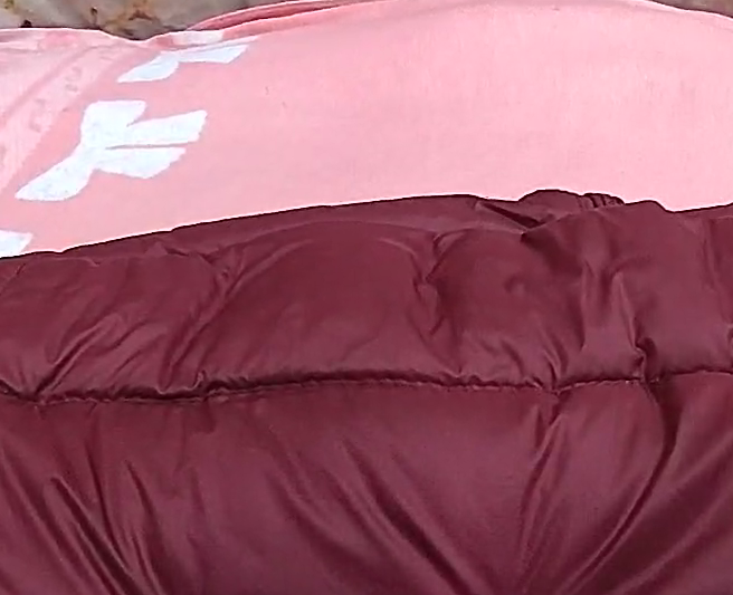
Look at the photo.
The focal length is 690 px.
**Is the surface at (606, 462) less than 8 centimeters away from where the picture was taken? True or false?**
false

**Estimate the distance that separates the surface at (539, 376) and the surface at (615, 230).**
5.2 centimeters

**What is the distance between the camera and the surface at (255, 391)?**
13.5 centimeters

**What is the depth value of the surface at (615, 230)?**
16.1 centimeters

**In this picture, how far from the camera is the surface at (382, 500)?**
11.5 centimeters

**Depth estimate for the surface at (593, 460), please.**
11.6 centimeters

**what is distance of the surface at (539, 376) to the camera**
13.0 centimeters

